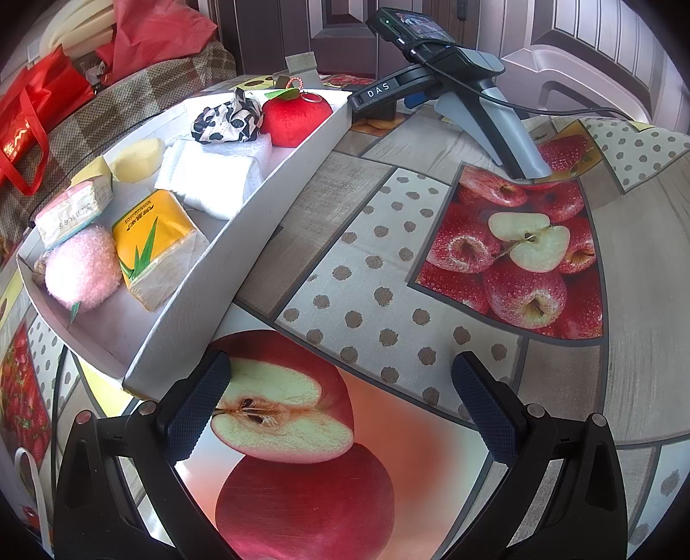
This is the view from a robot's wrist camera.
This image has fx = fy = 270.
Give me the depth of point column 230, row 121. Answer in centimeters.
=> ~15.9 cm
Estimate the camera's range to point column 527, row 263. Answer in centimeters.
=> ~14.5 cm
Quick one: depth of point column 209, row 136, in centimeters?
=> ~17.0 cm
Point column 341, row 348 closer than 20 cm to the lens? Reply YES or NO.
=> YES
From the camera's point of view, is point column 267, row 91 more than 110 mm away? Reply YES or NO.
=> YES
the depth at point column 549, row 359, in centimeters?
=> ~10.8 cm
